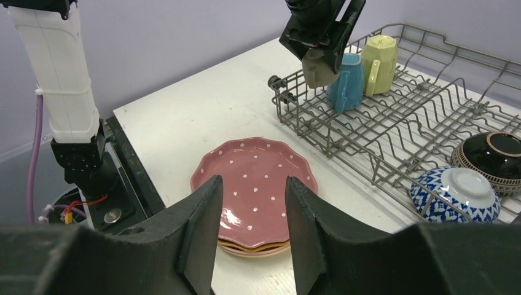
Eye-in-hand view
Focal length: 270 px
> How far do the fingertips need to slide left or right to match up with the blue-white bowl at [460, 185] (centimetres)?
right by 28.3 cm
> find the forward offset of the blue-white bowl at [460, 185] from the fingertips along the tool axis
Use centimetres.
11.1 cm
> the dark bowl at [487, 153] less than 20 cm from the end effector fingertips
nope
